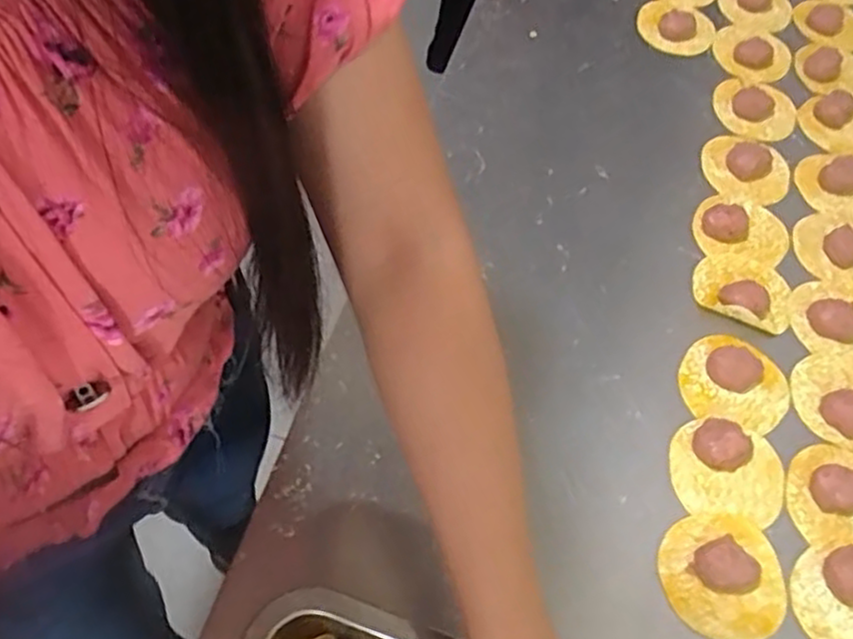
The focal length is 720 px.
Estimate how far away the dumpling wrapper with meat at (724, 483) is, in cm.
51.6
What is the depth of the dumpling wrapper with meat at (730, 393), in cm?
55.3
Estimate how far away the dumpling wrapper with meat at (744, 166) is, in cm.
67.4
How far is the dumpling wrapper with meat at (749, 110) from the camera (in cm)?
71.4
